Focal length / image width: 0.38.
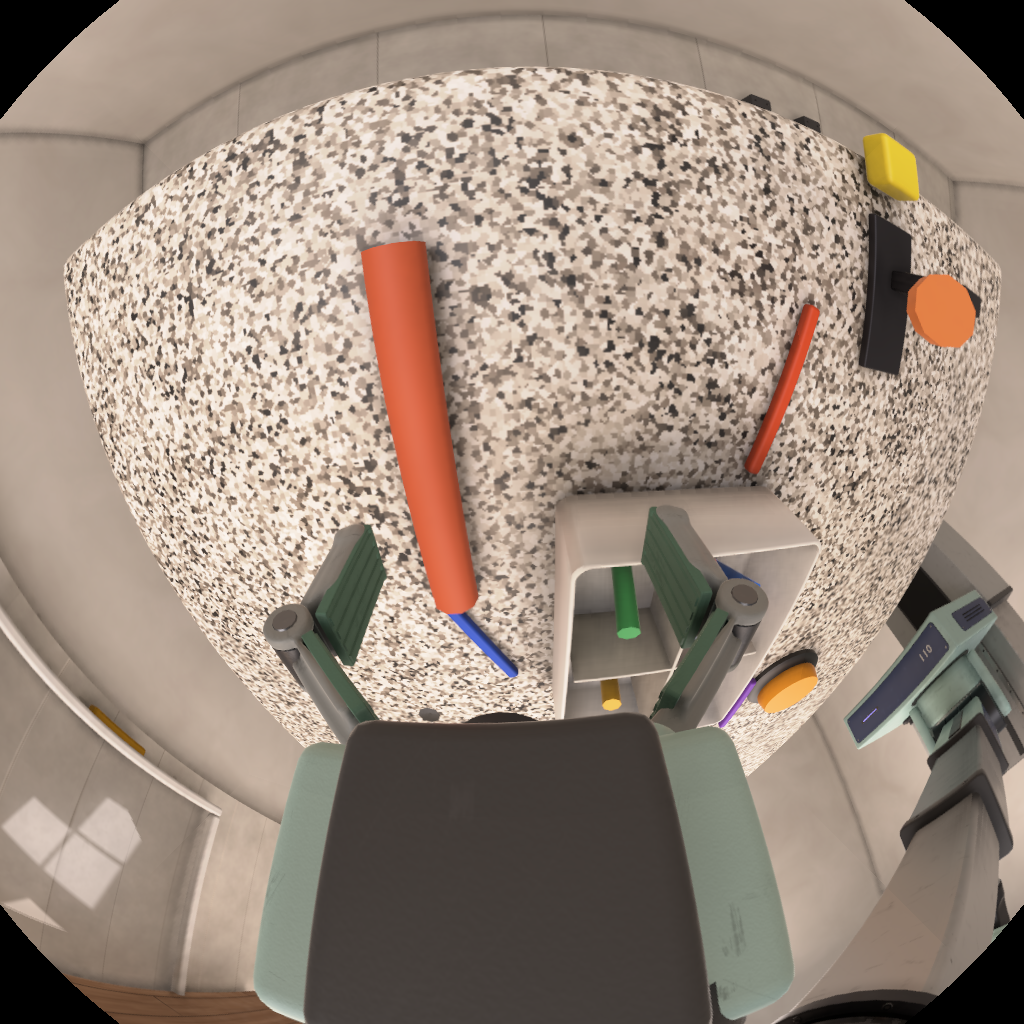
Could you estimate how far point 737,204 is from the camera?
5.56 inches

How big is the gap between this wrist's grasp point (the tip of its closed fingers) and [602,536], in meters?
0.079

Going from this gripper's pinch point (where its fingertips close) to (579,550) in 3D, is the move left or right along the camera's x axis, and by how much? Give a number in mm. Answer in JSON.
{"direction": "right", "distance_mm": 34}

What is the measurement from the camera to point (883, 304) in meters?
0.152

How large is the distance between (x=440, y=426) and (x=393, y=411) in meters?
0.025

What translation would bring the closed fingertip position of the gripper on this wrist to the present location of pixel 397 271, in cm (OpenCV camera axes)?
(-5.0, -11.6, 0.7)

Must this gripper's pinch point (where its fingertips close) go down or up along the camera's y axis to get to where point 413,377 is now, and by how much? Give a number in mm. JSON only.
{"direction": "up", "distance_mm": 73}

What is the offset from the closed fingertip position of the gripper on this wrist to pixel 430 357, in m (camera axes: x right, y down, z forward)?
(-0.038, -0.084, 0.035)

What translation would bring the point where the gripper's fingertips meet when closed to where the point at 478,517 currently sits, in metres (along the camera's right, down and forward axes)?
(-0.021, -0.007, 0.113)

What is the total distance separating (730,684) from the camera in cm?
28.4

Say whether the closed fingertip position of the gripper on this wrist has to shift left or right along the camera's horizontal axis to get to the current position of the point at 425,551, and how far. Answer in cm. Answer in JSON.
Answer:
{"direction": "left", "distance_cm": 5.1}

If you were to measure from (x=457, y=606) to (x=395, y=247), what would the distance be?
211 mm

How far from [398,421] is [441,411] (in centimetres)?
2.2

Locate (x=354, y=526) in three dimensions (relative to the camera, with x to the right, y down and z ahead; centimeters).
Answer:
(-5.4, 0.5, 12.7)

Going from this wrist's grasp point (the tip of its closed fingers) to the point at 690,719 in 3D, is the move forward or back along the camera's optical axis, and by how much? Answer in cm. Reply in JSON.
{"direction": "back", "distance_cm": 6.7}

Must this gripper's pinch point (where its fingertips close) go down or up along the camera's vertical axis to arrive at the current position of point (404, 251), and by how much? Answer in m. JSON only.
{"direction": "up", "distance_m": 0.125}

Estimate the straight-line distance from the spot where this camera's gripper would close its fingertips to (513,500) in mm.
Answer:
108

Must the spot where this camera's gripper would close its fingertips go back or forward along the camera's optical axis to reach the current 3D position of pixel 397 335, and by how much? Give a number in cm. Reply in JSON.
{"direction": "forward", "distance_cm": 2.3}

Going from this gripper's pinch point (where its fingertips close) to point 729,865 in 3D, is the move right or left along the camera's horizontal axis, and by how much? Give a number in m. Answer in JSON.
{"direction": "right", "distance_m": 0.028}

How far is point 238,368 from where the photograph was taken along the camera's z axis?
18.7cm
